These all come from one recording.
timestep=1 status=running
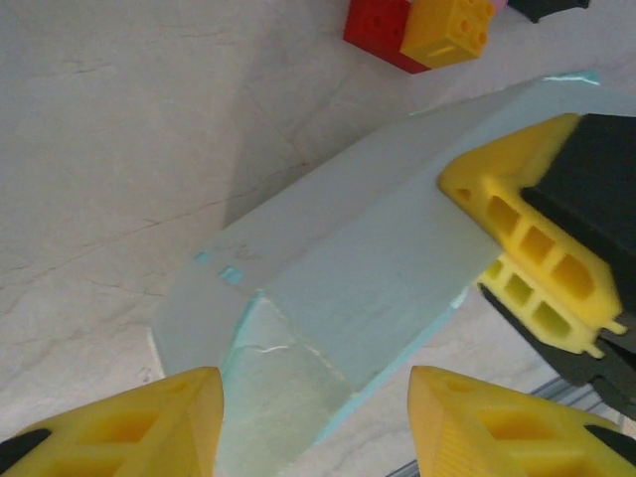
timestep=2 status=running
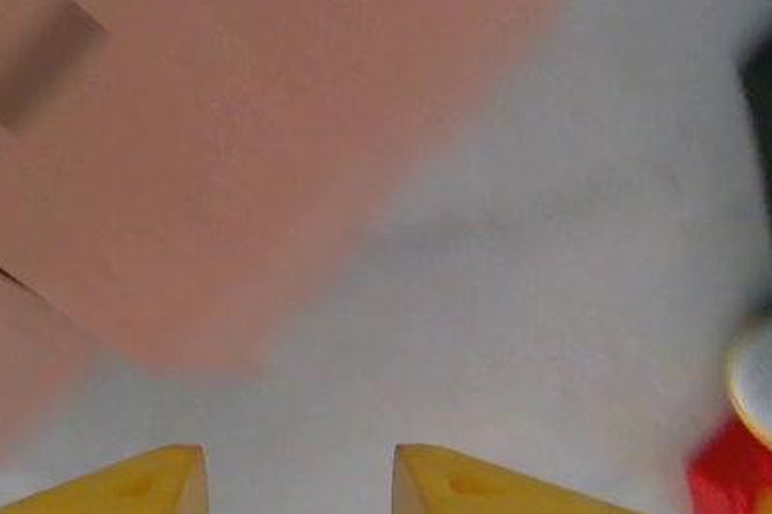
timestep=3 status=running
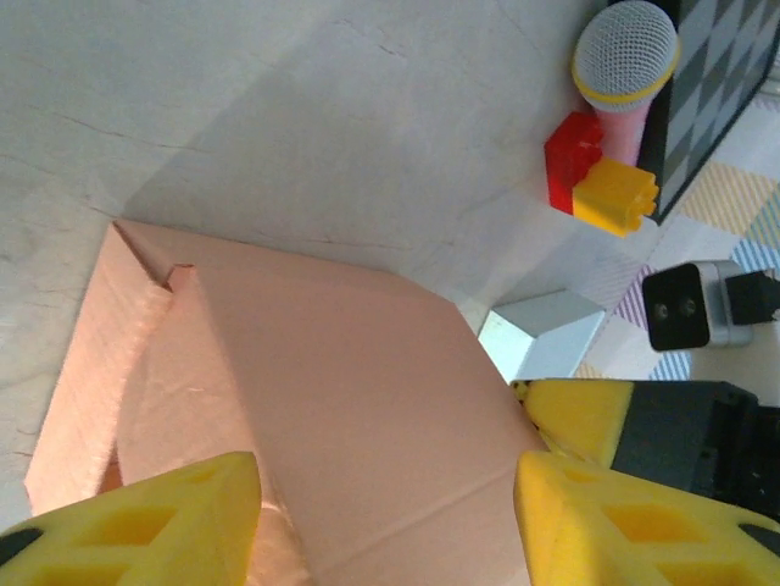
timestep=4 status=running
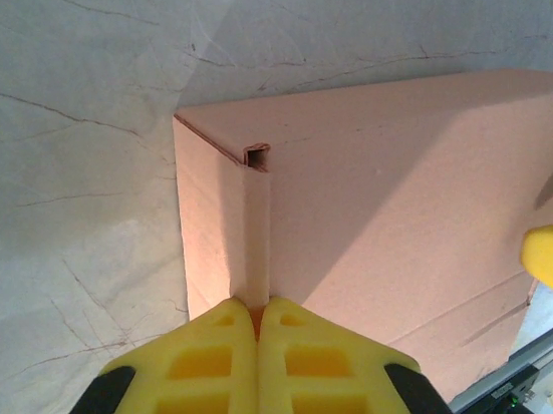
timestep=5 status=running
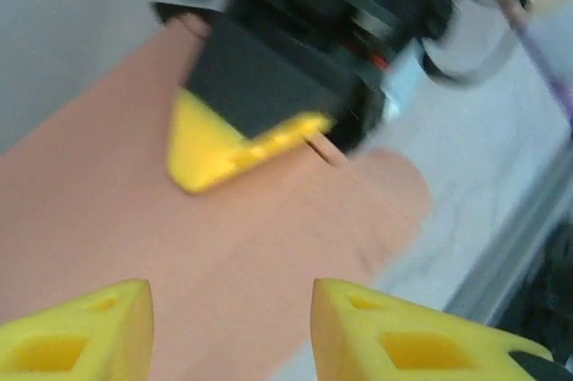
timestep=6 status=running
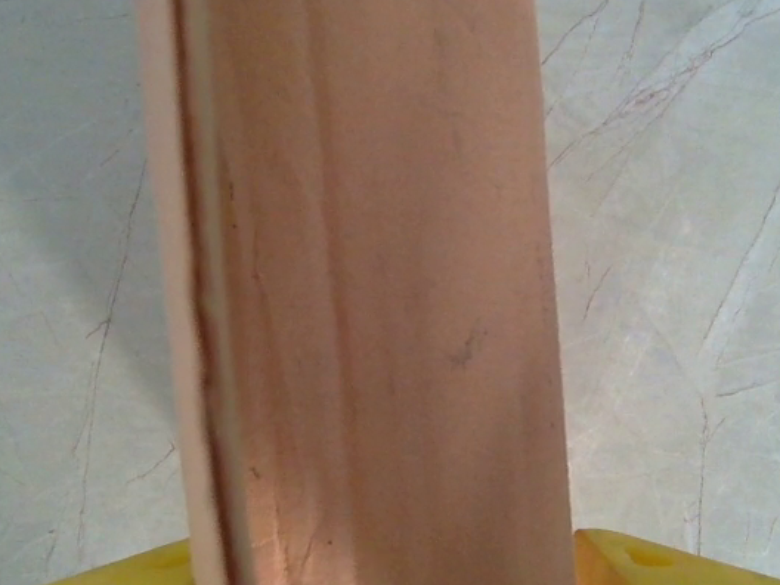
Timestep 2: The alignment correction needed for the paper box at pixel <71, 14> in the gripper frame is 3.4 cm left and 4.6 cm up.
